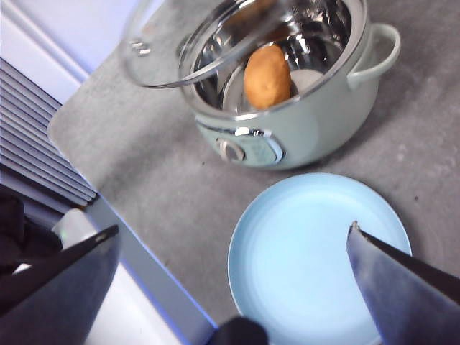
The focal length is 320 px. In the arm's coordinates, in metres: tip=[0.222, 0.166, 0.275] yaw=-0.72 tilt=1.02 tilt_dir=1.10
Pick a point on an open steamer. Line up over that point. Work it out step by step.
Open steamer: pixel (302, 115)
Going straight down, the gripper lands at: (325, 332)
Gap right in the image ~ 0.022 m (measured in the arm's xy plane; from this camera angle, the point appears left of the landing spot)
Gap up in the image ~ 0.191 m
Image right, in the arm's axes = (cos(yaw), sin(yaw)) = (cos(-0.72), sin(-0.72)) = (0.752, -0.659)
Image up, in the arm's axes = (-sin(yaw), cos(yaw)) = (0.659, 0.752)
Move = gap right * image right + gap up * image up = 0.022 * (0.752, -0.659) + 0.191 * (0.659, 0.752) = (0.142, 0.129) m
New position = tip + move = (0.222, 0.166) + (0.142, 0.129) = (0.364, 0.295) m
Length of the move = sqrt(0.142**2 + 0.129**2) = 0.192 m
Already lined up (within 0.02 m)? 0.192 >= 0.02, so no
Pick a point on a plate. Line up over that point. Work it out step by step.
Plate: pixel (316, 259)
Going straight down, the gripper lands at: (325, 332)
Gap right in the image ~ 0.002 m
Gap up in the image ~ 0.075 m
Image right, in the arm's axes = (cos(yaw), sin(yaw)) = (cos(-0.72), sin(-0.72)) = (0.752, -0.659)
Image up, in the arm's axes = (-sin(yaw), cos(yaw)) = (0.659, 0.752)
Move = gap right * image right + gap up * image up = 0.002 * (0.752, -0.659) + 0.075 * (0.659, 0.752) = (0.051, 0.055) m
New position = tip + move = (0.222, 0.166) + (0.051, 0.055) = (0.273, 0.221) m
Length of the move = sqrt(0.051**2 + 0.055**2) = 0.075 m
Already lined up (within 0.02 m)? 0.075 >= 0.02, so no
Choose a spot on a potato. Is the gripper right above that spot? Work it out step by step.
Potato: pixel (267, 75)
Going straight down, the gripper lands at: (325, 332)
Gap right in the image ~ -0.014 m
Gap up in the image ~ 0.274 m
Image right, in the arm's axes = (cos(yaw), sin(yaw)) = (cos(-0.72), sin(-0.72)) = (0.752, -0.659)
Image up, in the arm's axes = (-sin(yaw), cos(yaw)) = (0.659, 0.752)
Move = gap right * image right + gap up * image up = -0.014 * (0.752, -0.659) + 0.274 * (0.659, 0.752) = (0.170, 0.215) m
New position = tip + move = (0.222, 0.166) + (0.170, 0.215) = (0.392, 0.381) m
Length of the move = sqrt(0.170**2 + 0.215**2) = 0.274 m
Lined up (within 0.02 m)? 0.274 >= 0.02, so no
